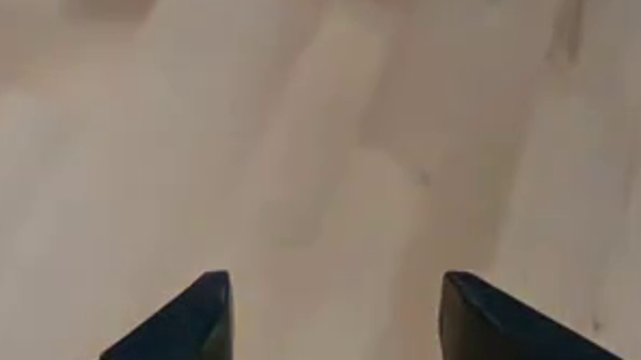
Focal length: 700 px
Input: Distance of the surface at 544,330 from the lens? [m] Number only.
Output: 0.086
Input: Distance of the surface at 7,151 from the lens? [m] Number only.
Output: 0.353
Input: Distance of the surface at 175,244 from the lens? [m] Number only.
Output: 0.357
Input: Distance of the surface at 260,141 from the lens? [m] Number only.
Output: 0.395
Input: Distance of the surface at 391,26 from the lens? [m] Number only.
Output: 0.454
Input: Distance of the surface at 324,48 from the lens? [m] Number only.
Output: 0.433
